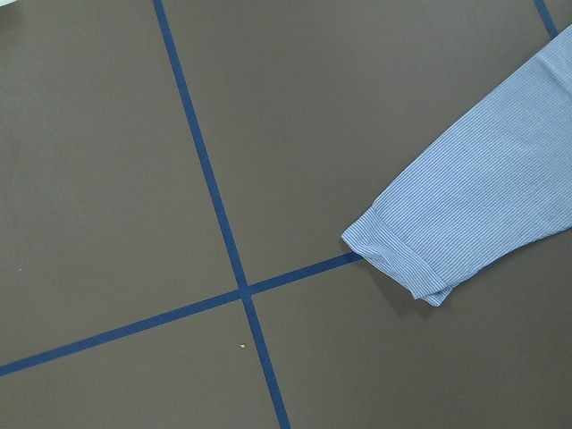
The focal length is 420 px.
Is the surface at (538,285) out past 0.8 m from the camera? No
How far is it from the surface at (3,145) over to the surface at (330,94)? A rough figure will do. Tell me briefly. Around 0.36 m, point to point.
depth of the surface at (550,330)
A rough figure will do. Tell me briefly. Depth: 0.41 m.
Taking 0.24 m as the threshold, is the surface at (411,109) beyond it from the camera? Yes
Find the depth of the surface at (140,169). A rough figure will do. Tell me briefly. Roughly 0.44 m from the viewpoint.
Checking: how far is the surface at (330,94) from my camera right now? A rough figure will do. Tell me briefly. Approximately 0.45 m.
